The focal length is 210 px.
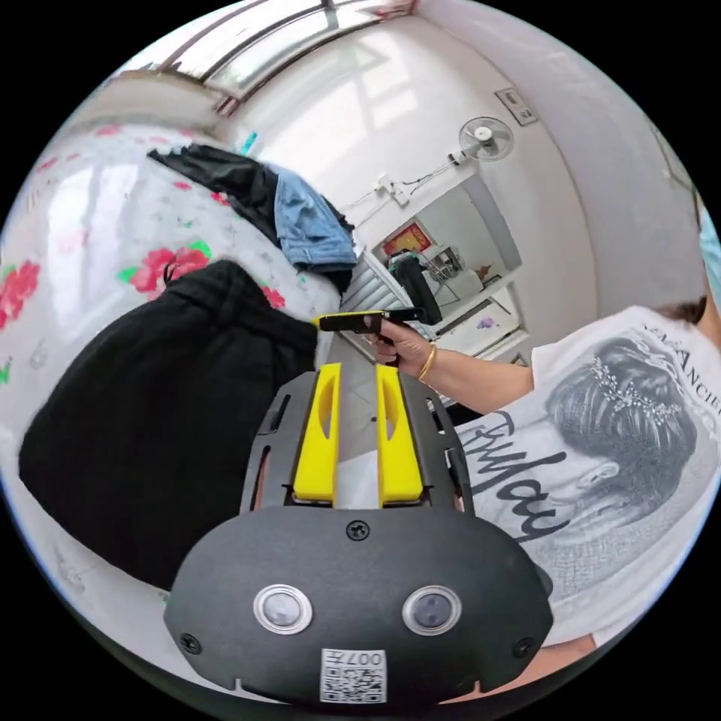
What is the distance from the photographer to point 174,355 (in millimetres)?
201
